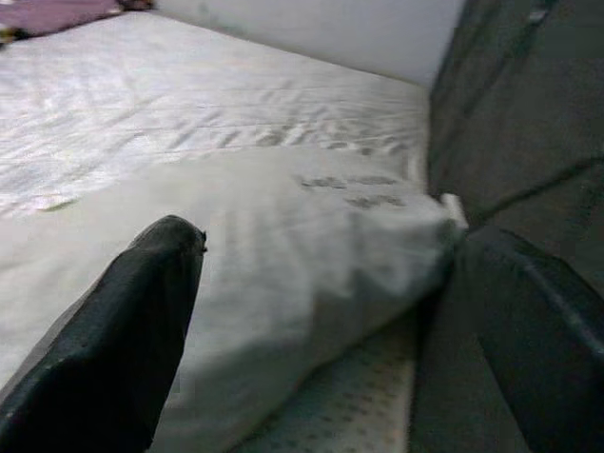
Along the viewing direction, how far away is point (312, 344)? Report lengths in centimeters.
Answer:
I'd estimate 36.2 centimeters.
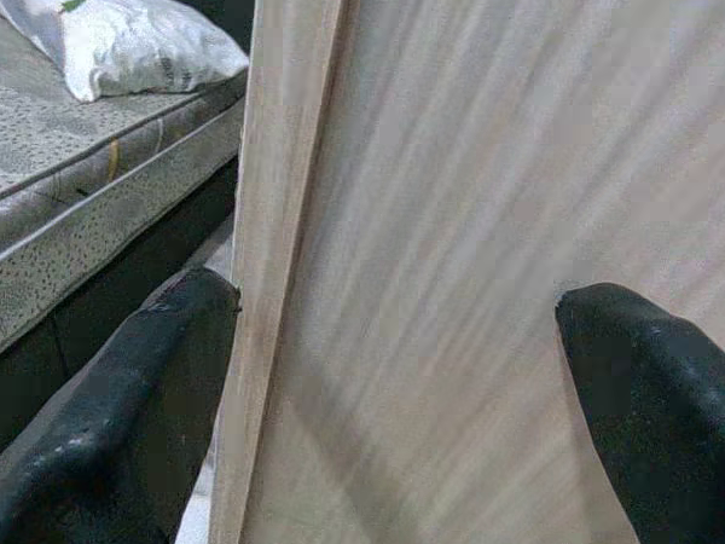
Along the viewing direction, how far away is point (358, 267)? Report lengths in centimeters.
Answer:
I'd estimate 10.4 centimeters.
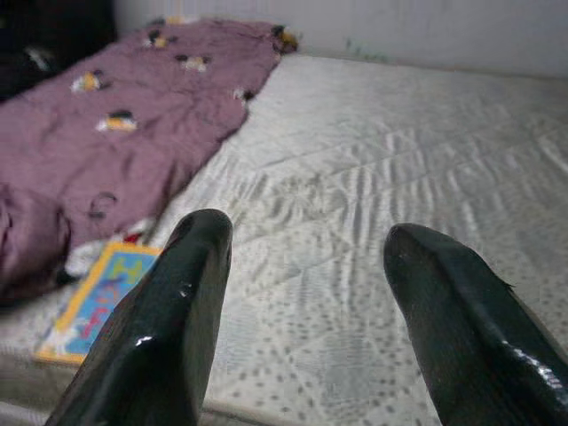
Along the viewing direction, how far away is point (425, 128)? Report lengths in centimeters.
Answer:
I'd estimate 95.2 centimeters.
